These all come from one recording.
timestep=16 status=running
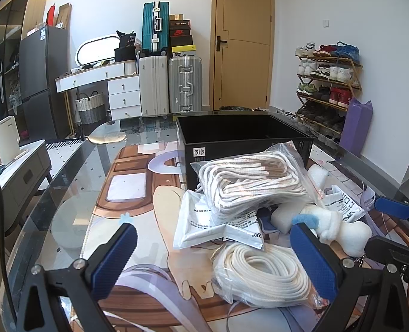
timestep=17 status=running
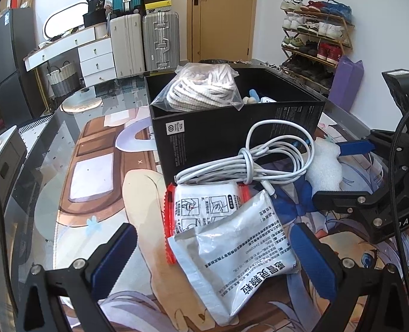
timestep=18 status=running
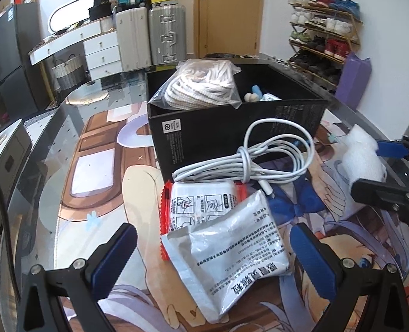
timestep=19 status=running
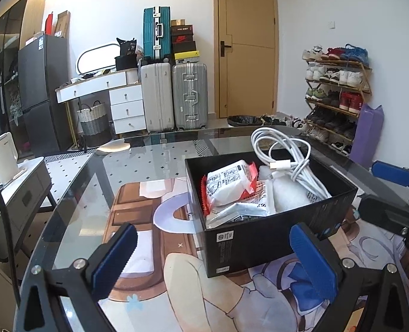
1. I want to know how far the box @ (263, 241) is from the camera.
The distance from the camera to the box @ (263, 241) is 0.140 meters.
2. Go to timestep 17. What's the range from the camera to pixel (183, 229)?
Pixel (183, 229) sits 0.114 meters from the camera.
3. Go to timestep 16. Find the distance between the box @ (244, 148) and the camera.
The box @ (244, 148) is at a depth of 0.198 meters.
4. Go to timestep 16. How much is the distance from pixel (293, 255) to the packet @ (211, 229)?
Measured point to point, pixel (293, 255) and the packet @ (211, 229) are 0.076 meters apart.
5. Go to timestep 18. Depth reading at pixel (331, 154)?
The image puts pixel (331, 154) at a depth of 0.203 meters.
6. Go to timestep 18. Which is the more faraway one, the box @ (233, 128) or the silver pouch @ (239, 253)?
When the box @ (233, 128) and the silver pouch @ (239, 253) are compared by camera distance, the farther is the box.
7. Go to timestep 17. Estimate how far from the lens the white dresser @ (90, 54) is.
The white dresser @ (90, 54) has a depth from the camera of 1.235 meters.
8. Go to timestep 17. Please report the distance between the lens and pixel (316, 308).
From where the picture was taken, pixel (316, 308) is about 0.083 meters away.
